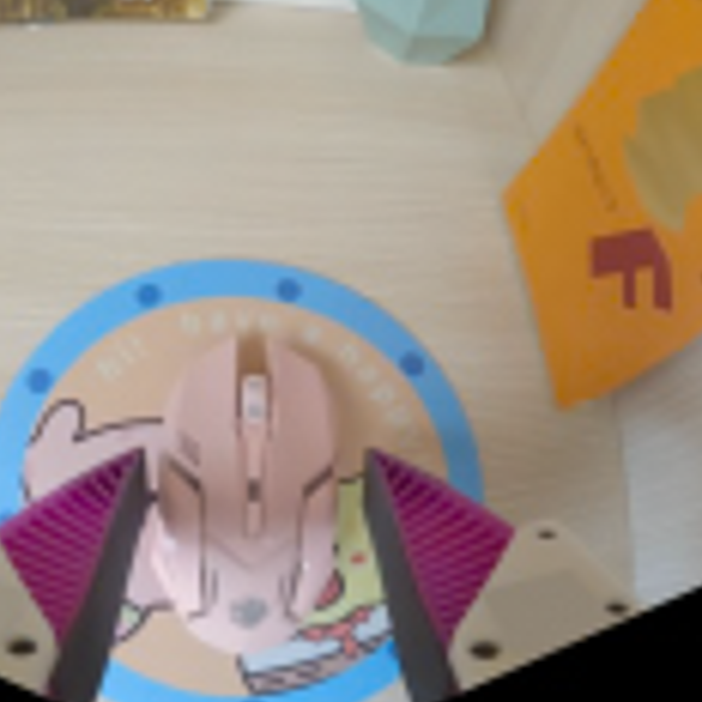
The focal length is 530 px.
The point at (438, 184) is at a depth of 30.0 cm.
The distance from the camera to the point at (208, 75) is 29.8 cm.
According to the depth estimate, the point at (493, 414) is 24.9 cm from the camera.
